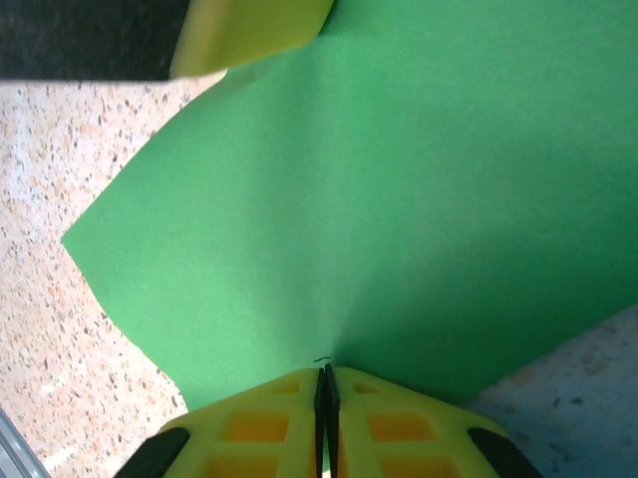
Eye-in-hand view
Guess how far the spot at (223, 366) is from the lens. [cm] ~12 cm
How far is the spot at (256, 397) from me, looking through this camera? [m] ~0.07 m
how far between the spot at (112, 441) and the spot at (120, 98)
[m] ~0.13 m
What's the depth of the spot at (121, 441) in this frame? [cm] ~15 cm
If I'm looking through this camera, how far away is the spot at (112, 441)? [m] ~0.16 m
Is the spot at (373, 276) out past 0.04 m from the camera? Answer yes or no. yes
